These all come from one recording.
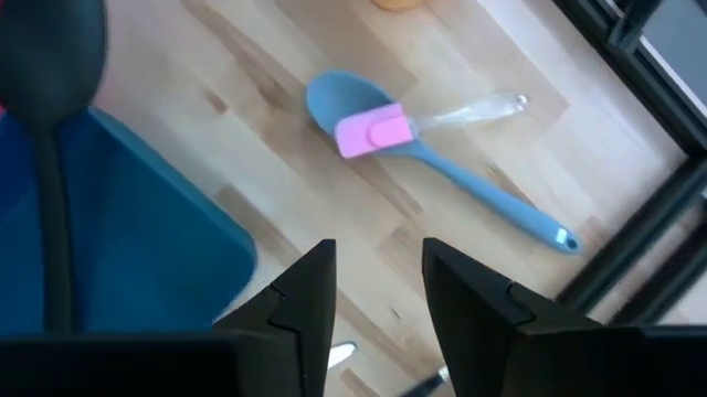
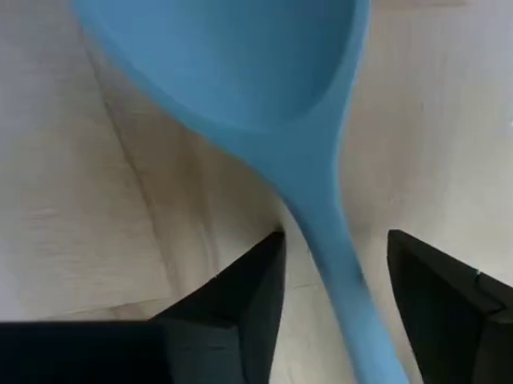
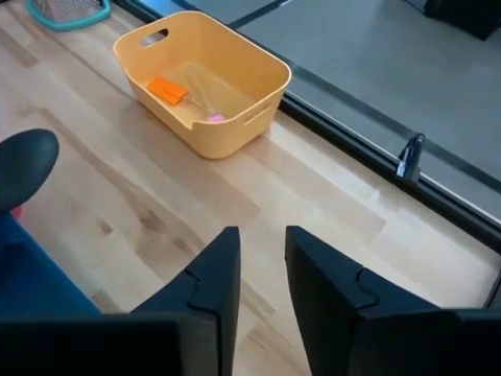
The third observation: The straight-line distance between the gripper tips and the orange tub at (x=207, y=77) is 44 cm.
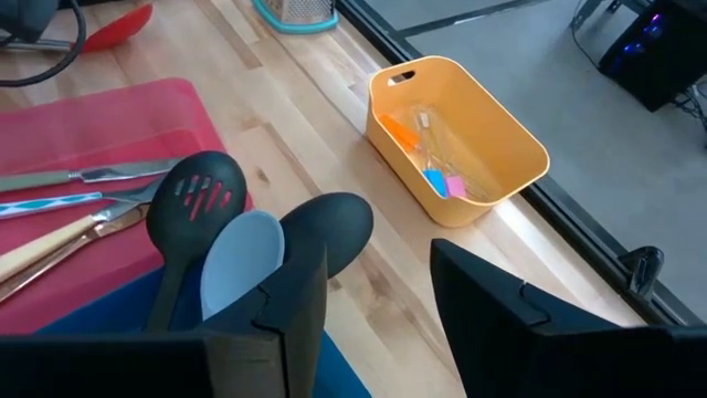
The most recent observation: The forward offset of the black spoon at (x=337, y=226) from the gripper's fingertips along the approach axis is 18 cm.
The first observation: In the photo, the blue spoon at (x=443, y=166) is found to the right of the gripper.
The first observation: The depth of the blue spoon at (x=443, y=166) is 30 cm.
